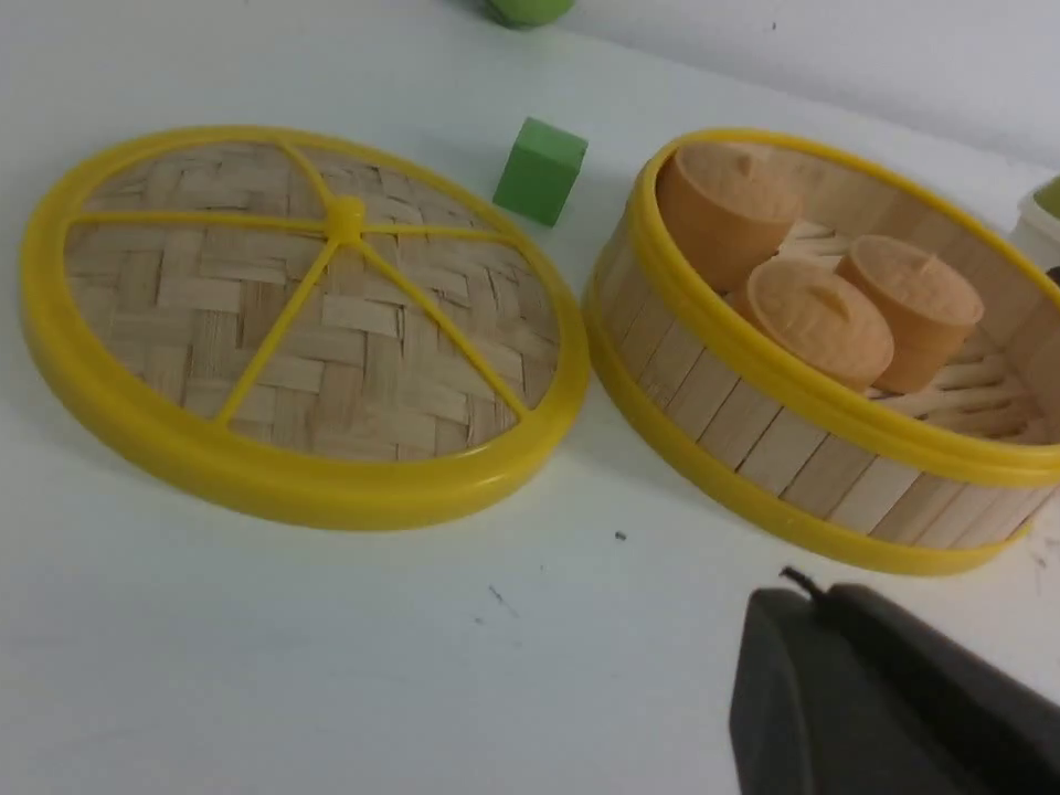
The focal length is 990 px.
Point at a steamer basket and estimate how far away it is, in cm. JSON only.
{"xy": [773, 431], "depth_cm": 36.7}
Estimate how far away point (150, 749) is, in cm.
25.5
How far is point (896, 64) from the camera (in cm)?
75.6
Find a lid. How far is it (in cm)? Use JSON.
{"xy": [305, 320], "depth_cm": 34.7}
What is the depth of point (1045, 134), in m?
0.80
